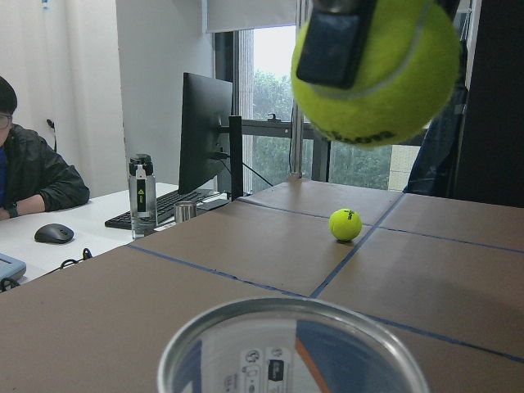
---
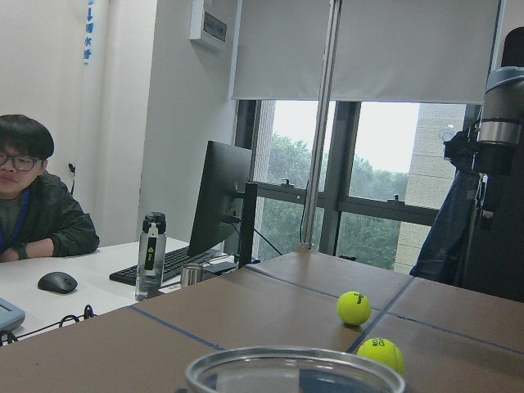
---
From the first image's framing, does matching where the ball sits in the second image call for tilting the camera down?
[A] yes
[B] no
B
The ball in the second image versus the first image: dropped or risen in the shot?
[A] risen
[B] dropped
B
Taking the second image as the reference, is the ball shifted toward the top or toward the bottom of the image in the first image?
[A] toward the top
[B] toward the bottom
A
